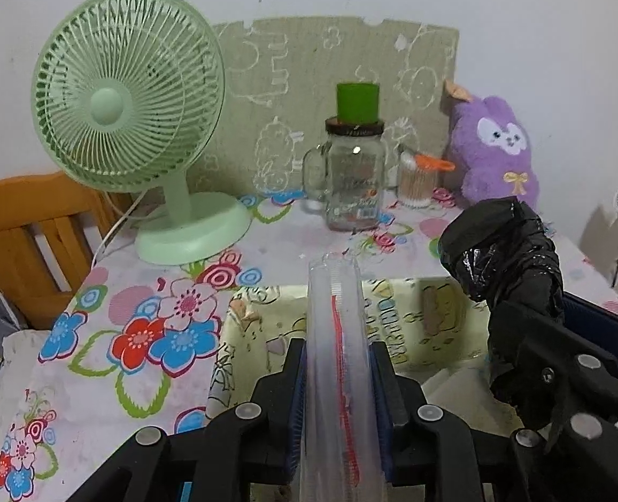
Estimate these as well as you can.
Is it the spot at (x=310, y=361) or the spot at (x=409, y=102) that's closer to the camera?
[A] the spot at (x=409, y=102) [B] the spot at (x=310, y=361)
B

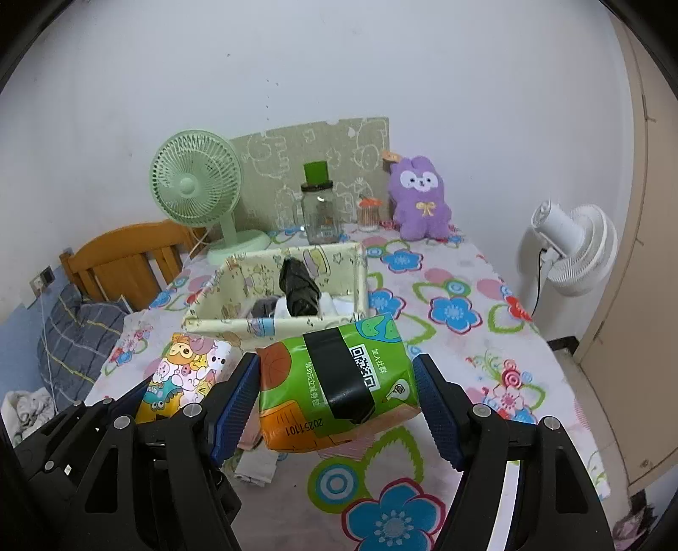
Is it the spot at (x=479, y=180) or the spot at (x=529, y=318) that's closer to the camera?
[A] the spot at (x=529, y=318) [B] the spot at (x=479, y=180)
A

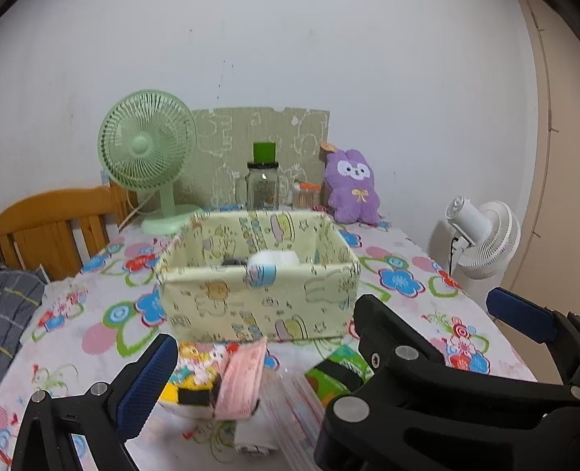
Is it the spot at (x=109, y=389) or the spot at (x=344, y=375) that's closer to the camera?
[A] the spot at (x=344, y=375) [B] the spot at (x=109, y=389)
B

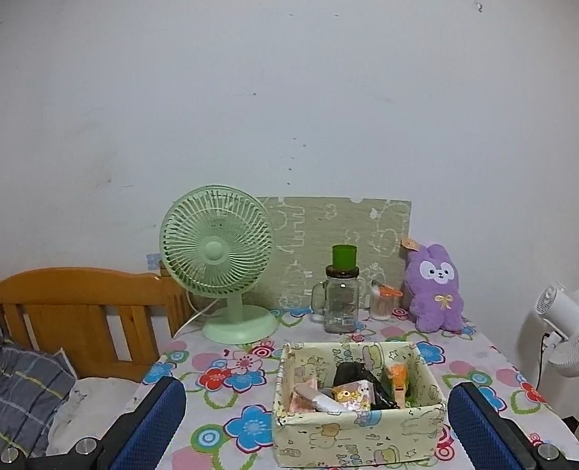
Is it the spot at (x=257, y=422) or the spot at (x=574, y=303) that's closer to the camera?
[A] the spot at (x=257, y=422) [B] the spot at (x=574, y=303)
A

